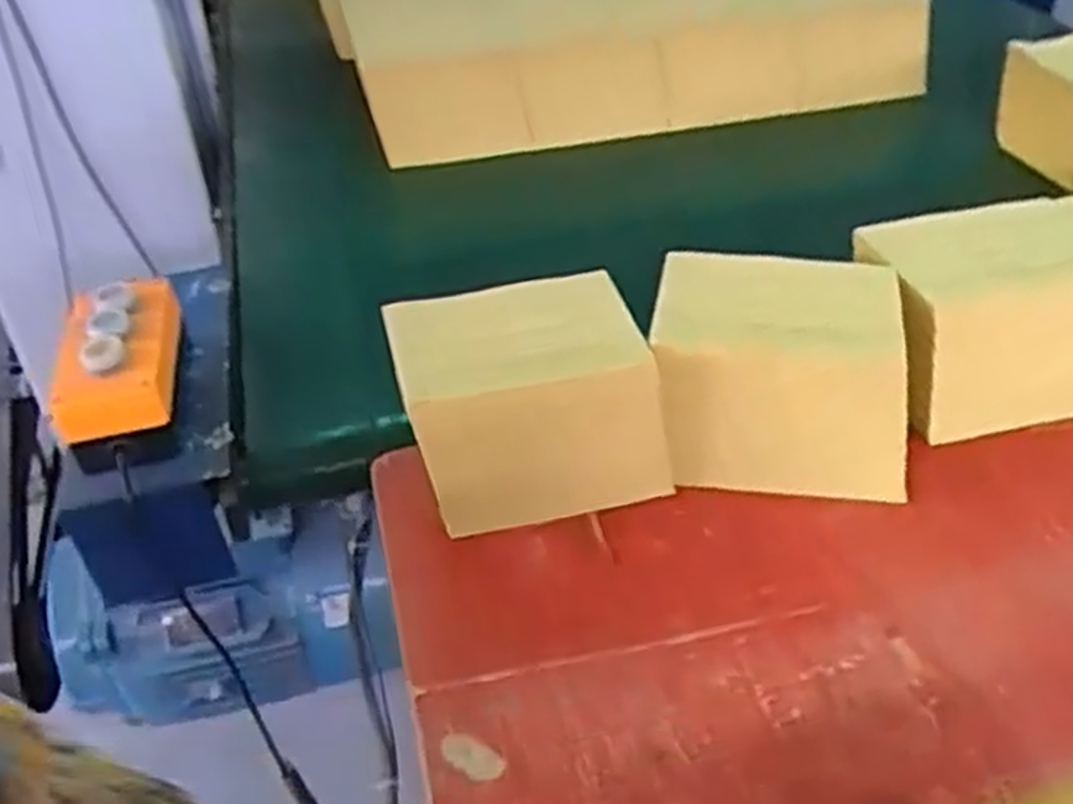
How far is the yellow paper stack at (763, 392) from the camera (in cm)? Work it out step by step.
Edges: (658, 370), (908, 370)
Real span ≈ 17.5 cm
Apparent span = 908 - 658 = 250 px
Focal length ≈ 1050 px
Distance from the camera = focal length · real span / apparent span = 1050 · 17.5 / 250 = 73.5 cm
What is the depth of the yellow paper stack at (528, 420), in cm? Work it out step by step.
Edges: (410, 423), (658, 371)
Real span ≈ 17.3 cm
Apparent span = √((658 - 410)² + (423 - 371)²) = 253 px
Distance from the camera = focal length · real span / apparent span = 1050 · 17.3 / 253 = 71.8 cm
